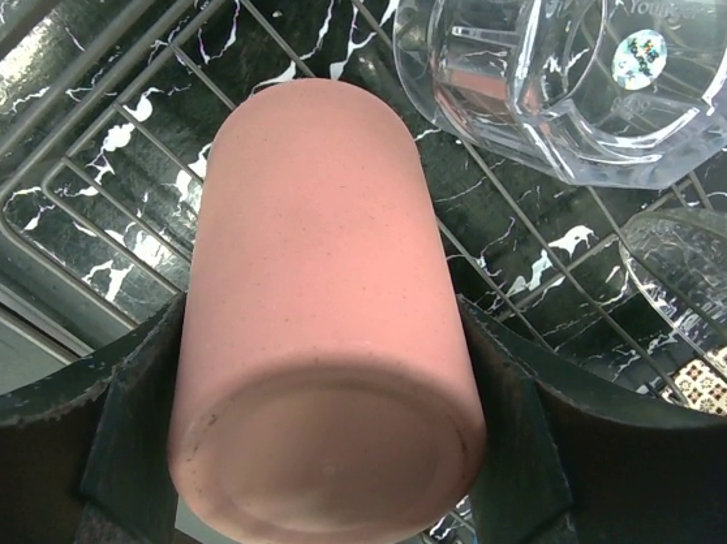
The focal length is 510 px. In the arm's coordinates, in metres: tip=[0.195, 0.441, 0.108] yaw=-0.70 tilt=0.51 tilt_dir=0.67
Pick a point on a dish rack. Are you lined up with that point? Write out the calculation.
Dish rack: pixel (37, 159)
Where the gripper would land: (324, 303)
Error right in the picture: about -0.113 m
Error up in the picture: about 0.025 m
Picture right, in the arm's axes = (cos(yaw), sin(yaw)) = (cos(-0.70), sin(-0.70)) = (0.765, -0.644)
Picture up, in the arm's axes = (-sin(yaw), cos(yaw)) = (0.644, 0.765)
Move = error right * picture right + error up * picture up = -0.113 * (0.765, -0.644) + 0.025 * (0.644, 0.765) = (-0.070, 0.092) m
Goal = tip + move = (0.195, 0.441) + (-0.070, 0.092) = (0.125, 0.533) m
Distance to move = sqrt((-0.070)^2 + 0.092^2) = 0.116 m
Lined up (within 0.02 m)? 0.116 >= 0.02, so no
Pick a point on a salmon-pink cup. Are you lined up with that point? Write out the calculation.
Salmon-pink cup: pixel (330, 423)
Where the gripper would land: (324, 303)
Error right in the picture: about -0.005 m
Error up in the picture: about 0.008 m (measured parallel to the ground, though from here the point appears below the landing spot)
Picture right, in the arm's axes = (cos(yaw), sin(yaw)) = (cos(-0.70), sin(-0.70)) = (0.765, -0.644)
Picture up, in the arm's axes = (-sin(yaw), cos(yaw)) = (0.644, 0.765)
Move = error right * picture right + error up * picture up = -0.005 * (0.765, -0.644) + 0.008 * (0.644, 0.765) = (0.001, 0.009) m
Goal = tip + move = (0.195, 0.441) + (0.001, 0.009) = (0.196, 0.450) m
Distance to move = sqrt(0.001^2 + 0.009^2) = 0.009 m
Lined up (within 0.02 m)? 0.009 < 0.02, so yes
